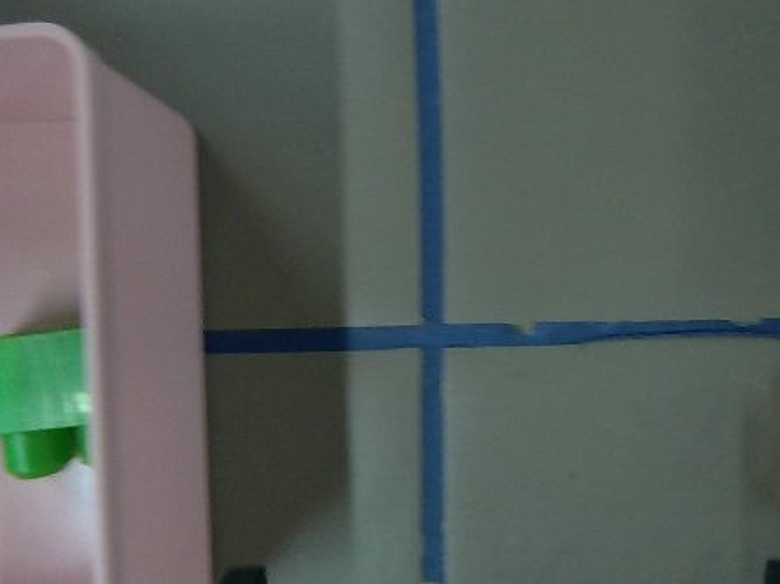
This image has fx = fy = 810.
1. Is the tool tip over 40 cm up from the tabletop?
no
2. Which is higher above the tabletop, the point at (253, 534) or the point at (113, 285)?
The point at (113, 285) is higher.
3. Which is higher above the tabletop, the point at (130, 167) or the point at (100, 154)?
The point at (100, 154) is higher.
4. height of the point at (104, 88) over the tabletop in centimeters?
It's 8.8 cm up.
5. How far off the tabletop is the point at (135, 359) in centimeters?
It's 7.3 cm up.
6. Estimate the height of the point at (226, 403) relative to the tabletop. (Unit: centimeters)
It's 0.0 cm up.
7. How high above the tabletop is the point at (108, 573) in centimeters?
Its height is 10.0 cm.
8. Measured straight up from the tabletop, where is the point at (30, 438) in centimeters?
Its height is 3.4 cm.
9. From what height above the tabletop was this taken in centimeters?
It's 33.3 cm up.
